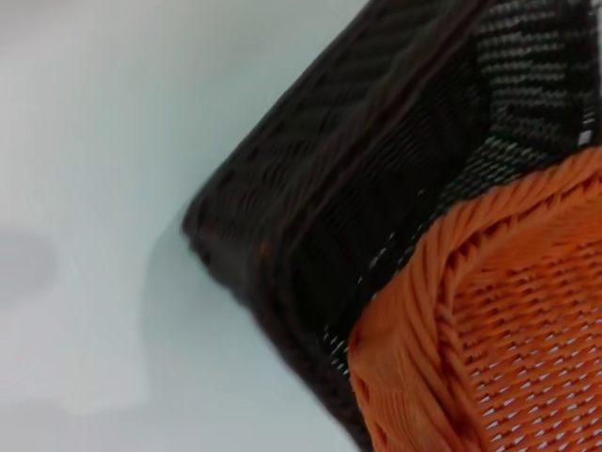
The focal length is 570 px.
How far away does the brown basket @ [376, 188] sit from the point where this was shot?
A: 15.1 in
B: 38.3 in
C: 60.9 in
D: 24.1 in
A: 15.1 in
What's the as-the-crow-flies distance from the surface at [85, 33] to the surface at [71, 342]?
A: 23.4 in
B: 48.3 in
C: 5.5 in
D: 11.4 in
C: 5.5 in
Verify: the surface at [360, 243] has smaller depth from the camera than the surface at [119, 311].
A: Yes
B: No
B: No
